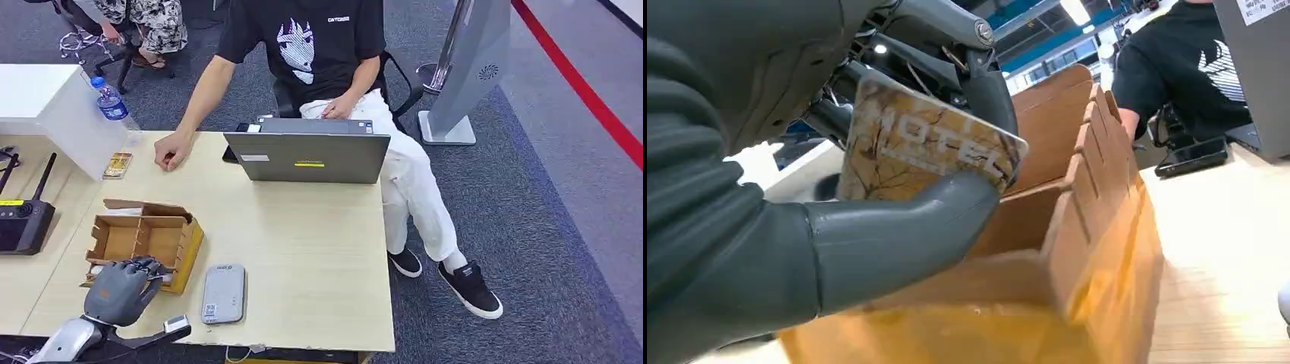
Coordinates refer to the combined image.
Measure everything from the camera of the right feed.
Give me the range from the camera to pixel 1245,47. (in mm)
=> 294 mm
